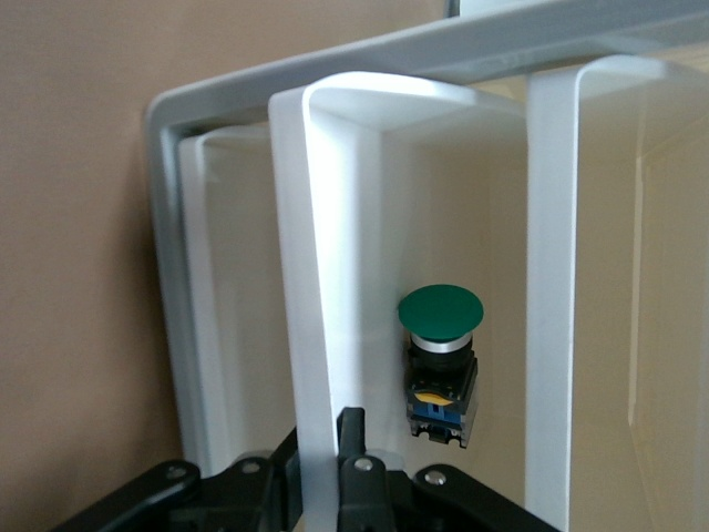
camera to the round green cap near x=437, y=310 distance pls Answer: 8.0 inches
3 inches of clearance, enough for the round green cap near x=437, y=310? Answer: yes
